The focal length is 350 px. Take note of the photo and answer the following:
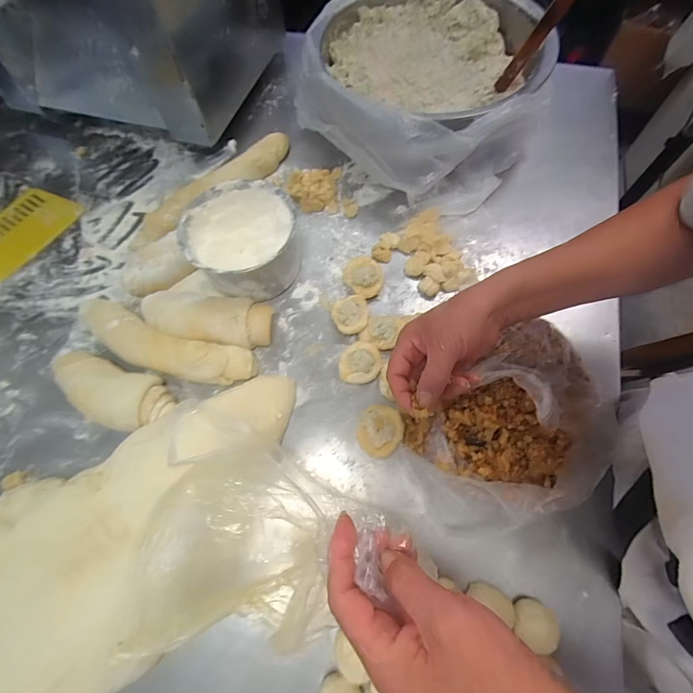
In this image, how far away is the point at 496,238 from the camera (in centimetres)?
56.4

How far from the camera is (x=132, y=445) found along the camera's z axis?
15.63 inches

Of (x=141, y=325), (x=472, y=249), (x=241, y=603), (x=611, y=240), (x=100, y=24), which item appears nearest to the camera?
(x=241, y=603)

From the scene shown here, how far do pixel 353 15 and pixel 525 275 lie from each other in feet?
2.14

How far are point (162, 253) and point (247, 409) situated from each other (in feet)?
0.94

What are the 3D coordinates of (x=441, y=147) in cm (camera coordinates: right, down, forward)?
(13.4, -28.1, 49.8)

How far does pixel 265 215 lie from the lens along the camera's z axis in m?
0.50

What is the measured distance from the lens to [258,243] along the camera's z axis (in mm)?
503

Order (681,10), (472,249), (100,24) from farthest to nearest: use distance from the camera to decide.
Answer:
1. (681,10)
2. (100,24)
3. (472,249)

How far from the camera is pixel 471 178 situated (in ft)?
1.95

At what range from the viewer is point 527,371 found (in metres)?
0.40

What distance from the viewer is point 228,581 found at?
0.27 m

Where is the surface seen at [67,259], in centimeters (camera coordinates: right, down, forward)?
(-44.8, -14.0, 56.7)

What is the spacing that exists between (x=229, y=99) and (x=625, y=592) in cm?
99.9

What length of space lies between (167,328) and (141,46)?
39.9cm

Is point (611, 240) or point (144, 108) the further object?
point (144, 108)

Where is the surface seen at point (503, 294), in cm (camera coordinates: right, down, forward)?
(15.1, -5.0, 34.0)

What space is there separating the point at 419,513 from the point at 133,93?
2.660ft

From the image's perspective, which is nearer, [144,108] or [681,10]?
[144,108]

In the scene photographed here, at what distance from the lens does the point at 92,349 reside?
1.627 ft

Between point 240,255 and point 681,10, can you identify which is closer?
point 240,255

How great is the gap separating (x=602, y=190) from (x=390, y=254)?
37.9 centimetres

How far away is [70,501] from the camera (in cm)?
37.0
